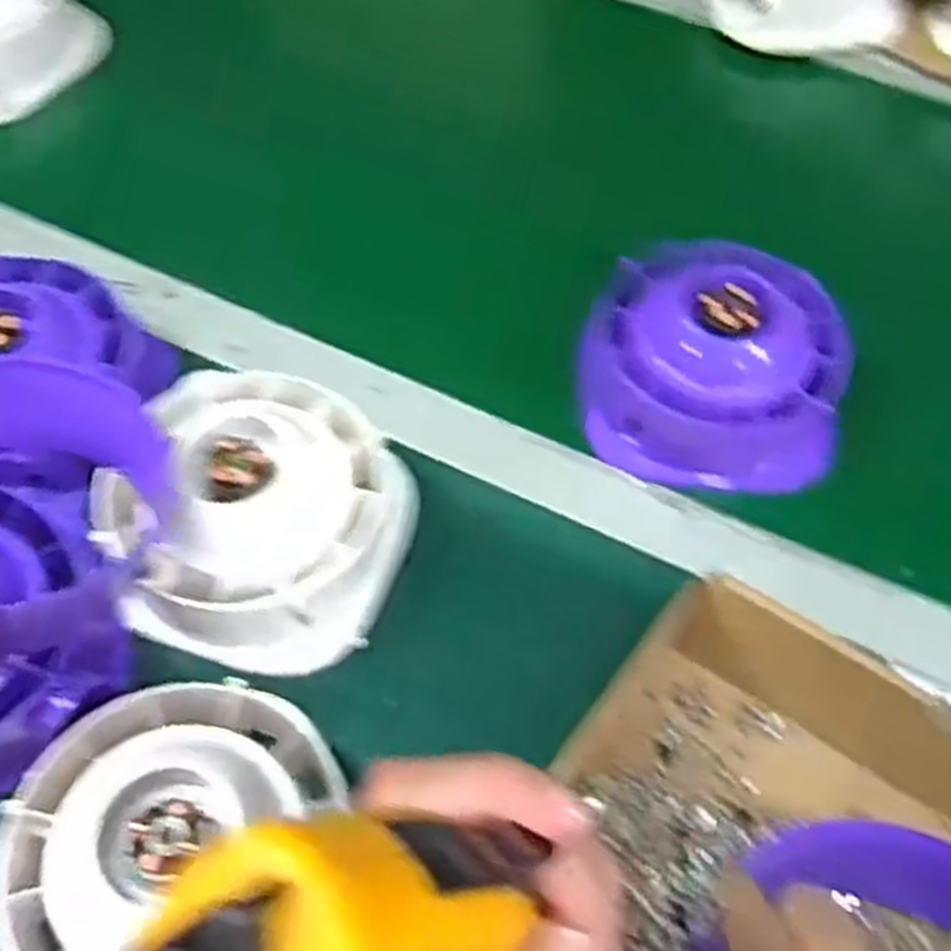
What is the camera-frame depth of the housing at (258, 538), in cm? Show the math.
Edges: (89, 517), (418, 517)
True size across the view ≈ 15.6 cm
Size in the image = 418 − 89 = 329 px
Focal length ≈ 1020 px
Depth = focal length × true size / size in the image = 1020 × 15.6 / 329 = 48.4 cm
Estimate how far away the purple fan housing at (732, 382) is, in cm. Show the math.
Edges: (576, 363), (854, 363)
True size across the view ≈ 15.3 cm
Size in the image = 854 − 576 = 278 px
Depth = focal length × true size / size in the image = 1020 × 15.3 / 278 = 56.1 cm
